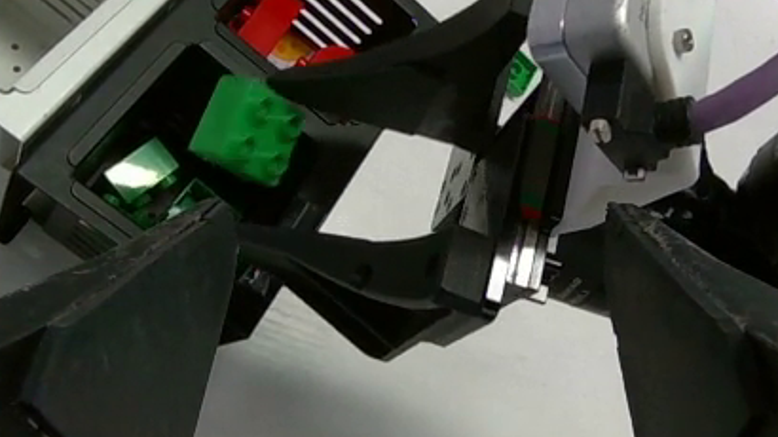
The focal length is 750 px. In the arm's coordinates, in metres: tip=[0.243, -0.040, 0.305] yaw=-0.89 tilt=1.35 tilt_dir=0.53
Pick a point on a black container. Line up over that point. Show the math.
Black container: pixel (150, 90)
Spot straight below the gripper: (106, 364)
Error right in the picture ≈ -0.023 m, after correcting for the viewing angle (in raw pixels, the point is right of the landing spot)
Error up in the picture ≈ 0.099 m
Picture right, in the arm's axes = (cos(yaw), sin(yaw)) = (cos(-0.89), sin(-0.89)) = (0.629, -0.777)
Picture up, in the arm's axes = (-sin(yaw), cos(yaw)) = (0.777, 0.629)
Move = error right * picture right + error up * picture up = -0.023 * (0.629, -0.777) + 0.099 * (0.777, 0.629) = (0.062, 0.080) m
Target = tip + move = (0.243, -0.040) + (0.062, 0.080) = (0.305, 0.040) m
Distance to move = sqrt(0.062^2 + 0.080^2) = 0.101 m
Lined up before moving (within 0.02 m)? 0.101 >= 0.02, so no
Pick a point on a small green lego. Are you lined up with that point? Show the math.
Small green lego: pixel (249, 132)
Spot straight below the gripper: (106, 364)
Error right in the picture ≈ 0.009 m
Error up in the picture ≈ 0.074 m
Picture right, in the arm's axes = (cos(yaw), sin(yaw)) = (cos(-0.89), sin(-0.89)) = (0.629, -0.777)
Picture up, in the arm's axes = (-sin(yaw), cos(yaw)) = (0.777, 0.629)
Move = error right * picture right + error up * picture up = 0.009 * (0.629, -0.777) + 0.074 * (0.777, 0.629) = (0.063, 0.040) m
Target = tip + move = (0.243, -0.040) + (0.063, 0.040) = (0.306, 0.000) m
Distance to move = sqrt(0.063^2 + 0.040^2) = 0.075 m
Lined up (within 0.02 m)? 0.075 >= 0.02, so no
